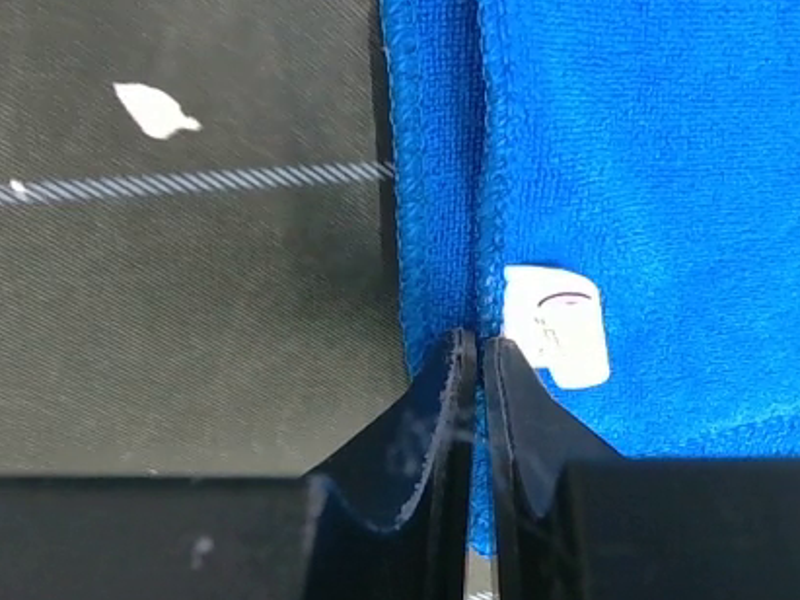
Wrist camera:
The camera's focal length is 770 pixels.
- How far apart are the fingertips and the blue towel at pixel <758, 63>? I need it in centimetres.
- 7.8 centimetres
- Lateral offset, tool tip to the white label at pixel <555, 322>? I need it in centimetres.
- 1.5 centimetres right
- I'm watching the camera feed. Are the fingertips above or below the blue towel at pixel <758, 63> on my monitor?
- below
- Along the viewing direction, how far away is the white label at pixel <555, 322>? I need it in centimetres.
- 15.1 centimetres
